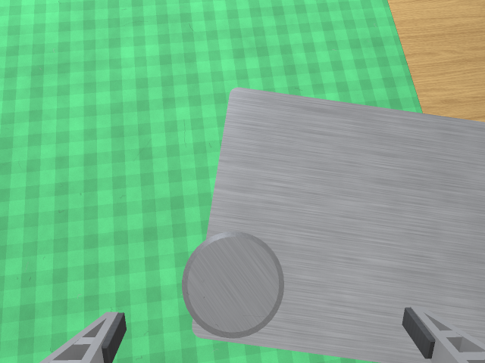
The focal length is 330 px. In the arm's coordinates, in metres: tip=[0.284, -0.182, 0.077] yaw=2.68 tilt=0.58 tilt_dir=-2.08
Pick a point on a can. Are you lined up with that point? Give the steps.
Can: at (233, 284)
Going straight down, the gripper lands at: (249, 300)
Offset right in the picture ≈ -0.010 m
Offset up in the picture ≈ 0.009 m
Picture right, in the arm's axes = (cos(yaw), sin(yaw)) = (cos(2.68), sin(2.68)) = (-0.895, 0.445)
Picture up, in the arm's axes = (-sin(yaw), cos(yaw)) = (-0.445, -0.895)
Move = offset right × picture right + offset up × picture up = -0.010 × (-0.895, 0.445) + 0.009 × (-0.445, -0.895) = (0.005, -0.013) m
New position = tip + move = (0.284, -0.182) + (0.005, -0.013) = (0.289, -0.195) m
Length of the move = √(0.005² + (-0.013)²) = 0.014 m
Lined up (within 0.02 m)? 0.014 < 0.02, so yes
